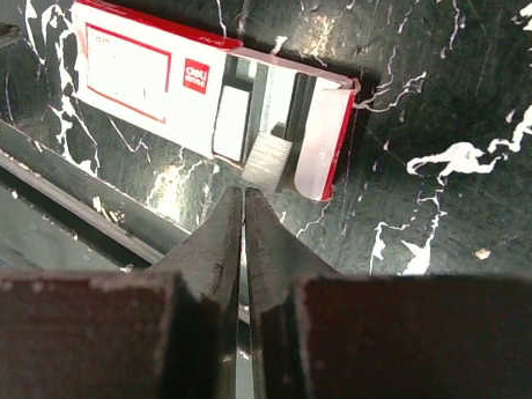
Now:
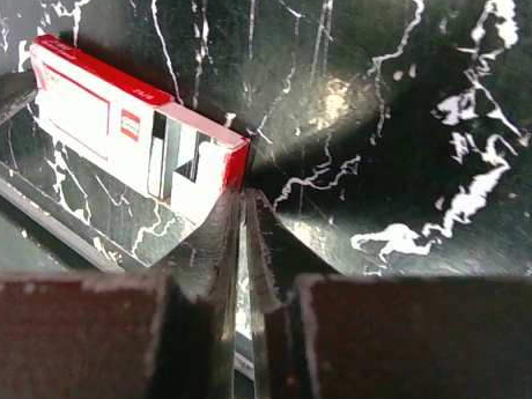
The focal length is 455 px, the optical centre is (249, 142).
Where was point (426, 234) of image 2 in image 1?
[491, 150]
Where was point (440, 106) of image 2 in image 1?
[522, 12]
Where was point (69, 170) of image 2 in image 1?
[78, 116]
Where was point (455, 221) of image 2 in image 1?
[525, 134]
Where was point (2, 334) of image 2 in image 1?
on the gripper
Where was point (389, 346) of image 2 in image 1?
on the gripper
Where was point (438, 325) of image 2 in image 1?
on the gripper
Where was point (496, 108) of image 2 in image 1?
out of view
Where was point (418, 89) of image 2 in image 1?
out of view
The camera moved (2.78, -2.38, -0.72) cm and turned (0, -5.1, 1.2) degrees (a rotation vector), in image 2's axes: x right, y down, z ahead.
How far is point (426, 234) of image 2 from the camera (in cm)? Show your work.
In image 1: (491, 150)
Lens distortion: small
With the camera's turn undone = (491, 150) rotated by (0, 5.1, -1.2) degrees = (546, 145)
Disparity in x = 546 - 426 = 120 px
Pixels from centre = 546 - 249 = 297 px
Depth = (focal length × move right - pixels from centre × move ahead) / disparity = (455 × 2.78 - 297 × (-0.72)) / 120 = (1264.9 - (-213.84)) / 120 = 1478.74 / 120 = 12.3 cm
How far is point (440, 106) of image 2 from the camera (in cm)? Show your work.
In image 1: (522, 12)
Lens distortion: small
With the camera's turn undone = (522, 12) rotated by (0, 5.1, -1.2) degrees = (577, -2)
Disparity in x = 577 - 440 = 137 px
Pixels from centre = 577 - 249 = 328 px
Depth = (focal length × move right - pixels from centre × move ahead) / disparity = (455 × 2.78 - 328 × (-0.72)) / 137 = (1264.9 - (-236.16)) / 137 = 1501.06 / 137 = 11.0 cm
